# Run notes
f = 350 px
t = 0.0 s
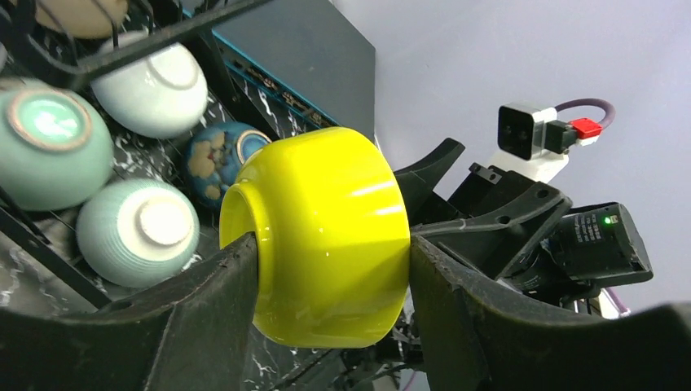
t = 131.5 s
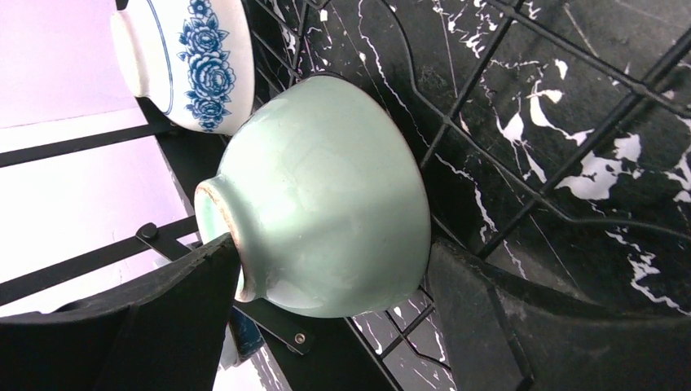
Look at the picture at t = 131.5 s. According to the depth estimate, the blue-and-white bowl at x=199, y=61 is 196 mm from the camera.
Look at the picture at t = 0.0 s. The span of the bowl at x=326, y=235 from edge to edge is 60 mm.
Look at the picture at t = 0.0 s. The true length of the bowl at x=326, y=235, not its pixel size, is 93 mm.
